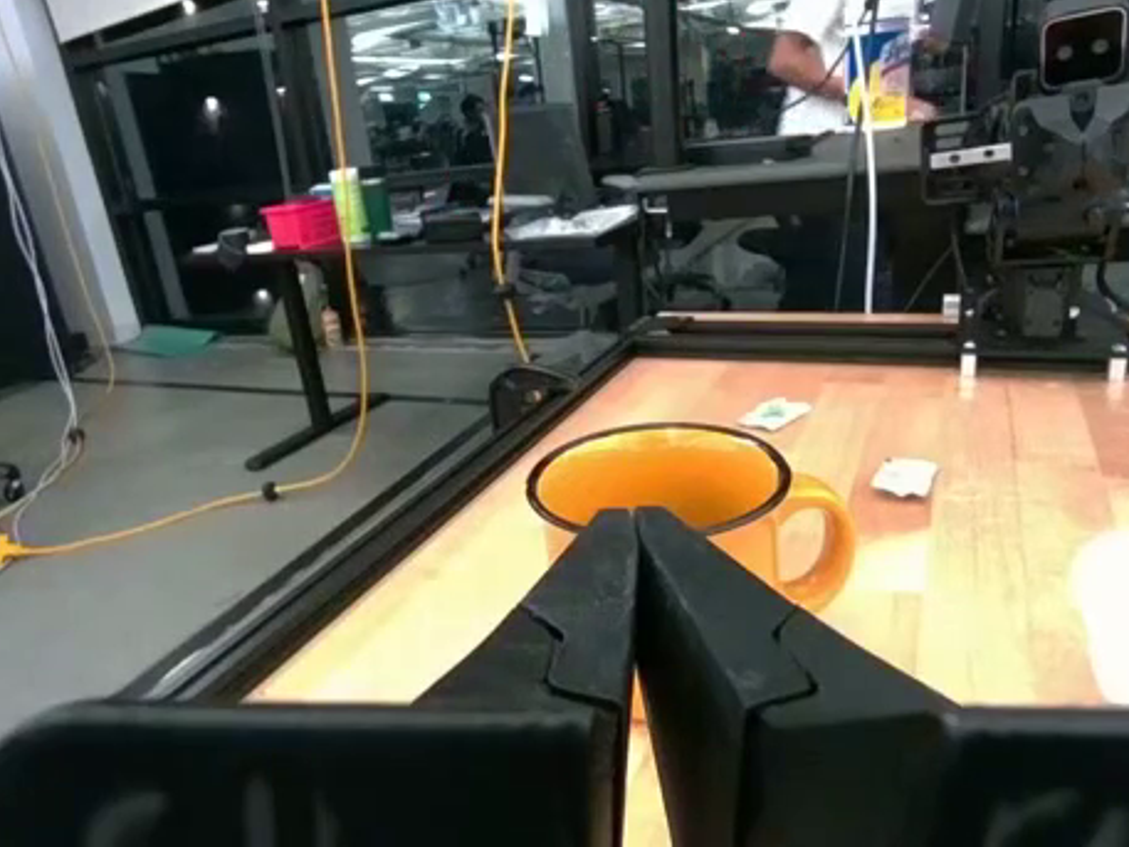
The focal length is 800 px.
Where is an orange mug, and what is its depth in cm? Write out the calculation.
Pixel: (705, 472)
Opposite edges: (531, 470), (856, 536)
Size in pixels = √((856 − 531)² + (536 − 470)²) = 332 px
True size ≈ 15.1 cm
Depth = focal length × true size ÷ size in pixels = 800 × 15.1 ÷ 332 = 36.4 cm
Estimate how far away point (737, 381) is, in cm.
74.0
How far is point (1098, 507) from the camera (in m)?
0.461
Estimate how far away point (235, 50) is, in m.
4.248
